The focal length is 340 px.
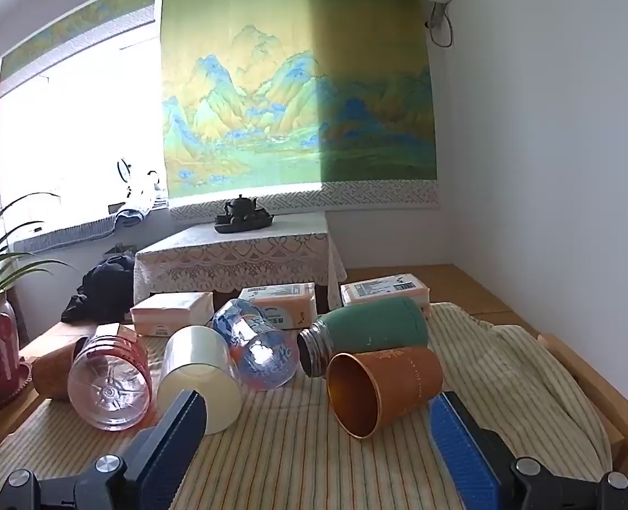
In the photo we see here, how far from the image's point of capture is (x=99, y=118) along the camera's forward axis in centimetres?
224.2

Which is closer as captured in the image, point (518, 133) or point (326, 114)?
point (518, 133)

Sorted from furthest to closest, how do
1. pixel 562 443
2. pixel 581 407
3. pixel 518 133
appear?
pixel 518 133
pixel 581 407
pixel 562 443

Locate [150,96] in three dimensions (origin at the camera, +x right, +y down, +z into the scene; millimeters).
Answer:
(-1236, -1257, 2214)

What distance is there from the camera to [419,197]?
5.870ft

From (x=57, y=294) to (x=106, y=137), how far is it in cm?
127.6

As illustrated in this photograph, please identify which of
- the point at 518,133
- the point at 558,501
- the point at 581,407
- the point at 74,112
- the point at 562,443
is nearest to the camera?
the point at 558,501

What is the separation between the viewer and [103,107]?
2220 millimetres

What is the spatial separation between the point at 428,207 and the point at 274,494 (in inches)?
70.31

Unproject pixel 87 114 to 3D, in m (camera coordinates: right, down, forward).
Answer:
(-1.864, -1.244, 2.229)

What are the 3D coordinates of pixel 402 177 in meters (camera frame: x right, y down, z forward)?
(0.466, -0.423, 1.763)

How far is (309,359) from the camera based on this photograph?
1.021ft

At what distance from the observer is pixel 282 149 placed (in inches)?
68.18

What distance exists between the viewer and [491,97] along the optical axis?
1.200 m

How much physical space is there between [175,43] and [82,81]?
137.2 centimetres

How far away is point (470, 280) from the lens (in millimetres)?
1567

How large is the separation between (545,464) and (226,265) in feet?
3.554

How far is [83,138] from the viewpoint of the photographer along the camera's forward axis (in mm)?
2277

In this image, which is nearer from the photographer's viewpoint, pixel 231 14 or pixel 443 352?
pixel 443 352

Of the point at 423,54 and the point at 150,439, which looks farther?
the point at 423,54

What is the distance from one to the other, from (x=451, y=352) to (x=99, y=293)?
4.855 feet

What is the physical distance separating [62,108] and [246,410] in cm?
322.4

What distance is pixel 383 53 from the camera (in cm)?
159.1
